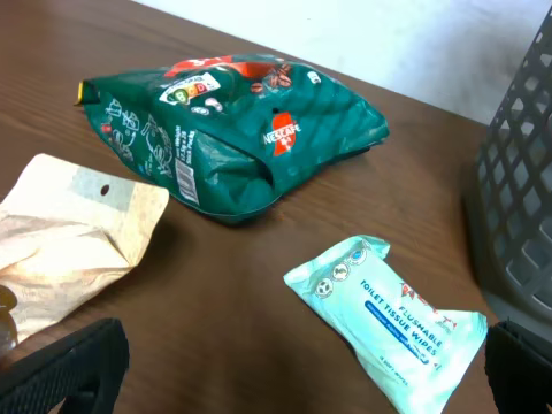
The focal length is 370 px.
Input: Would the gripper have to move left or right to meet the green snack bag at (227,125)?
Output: left
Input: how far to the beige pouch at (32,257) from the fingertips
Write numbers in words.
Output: one hundred sixty-nine millimetres
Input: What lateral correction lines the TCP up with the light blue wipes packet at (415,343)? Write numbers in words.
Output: right sixty-six millimetres
